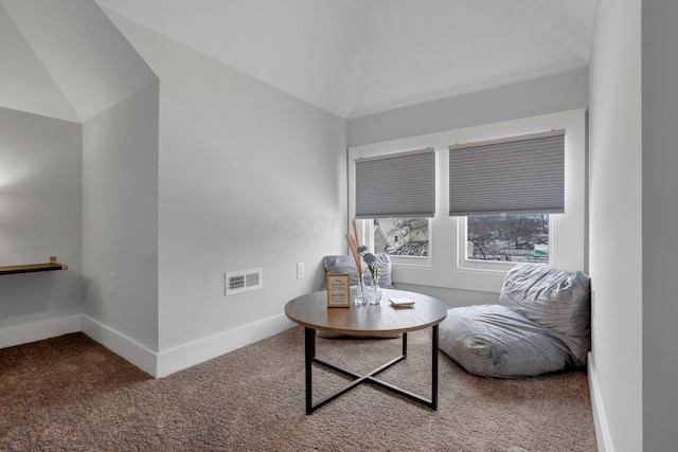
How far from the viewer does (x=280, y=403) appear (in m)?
1.83

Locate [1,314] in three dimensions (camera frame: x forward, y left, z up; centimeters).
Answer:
(267, 269, -71)

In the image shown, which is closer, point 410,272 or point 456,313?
point 456,313

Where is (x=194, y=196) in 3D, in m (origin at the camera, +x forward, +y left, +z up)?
(2.37, 1.02, 0.21)

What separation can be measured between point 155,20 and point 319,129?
65.6 inches

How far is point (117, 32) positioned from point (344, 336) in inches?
104

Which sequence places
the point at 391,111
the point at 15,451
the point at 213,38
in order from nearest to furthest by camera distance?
the point at 15,451
the point at 213,38
the point at 391,111

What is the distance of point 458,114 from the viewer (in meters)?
3.08

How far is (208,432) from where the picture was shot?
1597mm

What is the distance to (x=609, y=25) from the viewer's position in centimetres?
137

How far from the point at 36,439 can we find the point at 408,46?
138 inches

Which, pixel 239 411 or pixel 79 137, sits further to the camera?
pixel 79 137

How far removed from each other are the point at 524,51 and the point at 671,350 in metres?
2.57

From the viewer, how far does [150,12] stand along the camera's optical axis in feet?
6.68

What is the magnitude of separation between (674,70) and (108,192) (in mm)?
3238

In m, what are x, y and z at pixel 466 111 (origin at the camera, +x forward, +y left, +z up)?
(3.04, -1.16, 1.04)

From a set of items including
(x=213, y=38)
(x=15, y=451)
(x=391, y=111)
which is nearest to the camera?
(x=15, y=451)

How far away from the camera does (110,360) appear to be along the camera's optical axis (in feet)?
7.95

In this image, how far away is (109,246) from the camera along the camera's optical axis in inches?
105

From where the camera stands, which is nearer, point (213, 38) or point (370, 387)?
point (370, 387)

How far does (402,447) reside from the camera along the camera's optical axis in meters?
1.48

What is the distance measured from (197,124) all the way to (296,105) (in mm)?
1070

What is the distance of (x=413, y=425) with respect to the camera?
1633mm
